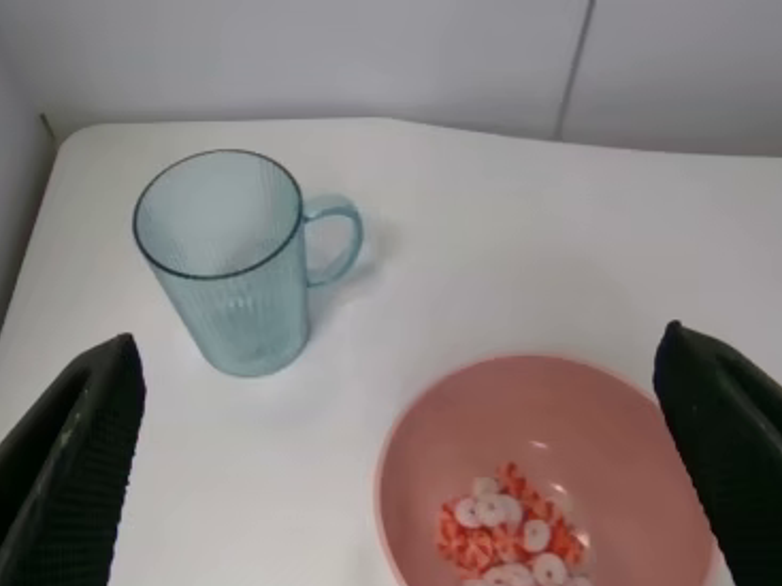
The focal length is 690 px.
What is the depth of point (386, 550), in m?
0.294
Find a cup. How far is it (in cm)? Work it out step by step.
Location: (222, 212)
Opposite edges: (139, 198), (305, 298)
Apparent size = √((305 − 139)² + (298 − 198)²) = 194 px
Actual size ≈ 9.9 cm
Depth = focal length × actual size ÷ apparent size = 690 × 9.9 ÷ 194 = 35.2 cm
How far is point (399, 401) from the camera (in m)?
0.407
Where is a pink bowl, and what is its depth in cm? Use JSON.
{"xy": [544, 414], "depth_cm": 35.7}
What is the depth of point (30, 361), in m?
0.432
